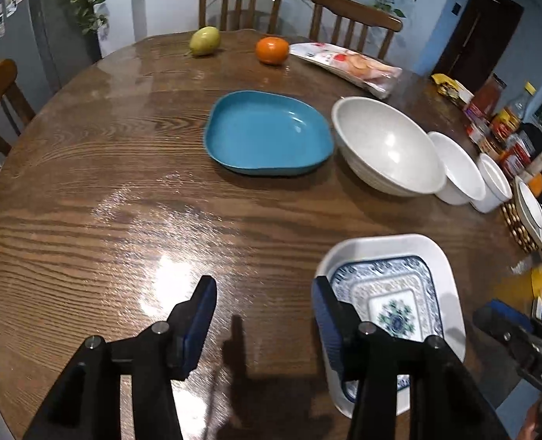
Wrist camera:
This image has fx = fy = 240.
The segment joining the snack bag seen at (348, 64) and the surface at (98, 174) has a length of 43.0 centimeters.
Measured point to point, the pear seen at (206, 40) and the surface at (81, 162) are 30.3 centimeters apart.
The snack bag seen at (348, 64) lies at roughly 35.4 centimeters from the camera.
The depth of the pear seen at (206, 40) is 33.4 centimeters.
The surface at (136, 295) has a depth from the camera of 16.0 centimeters.
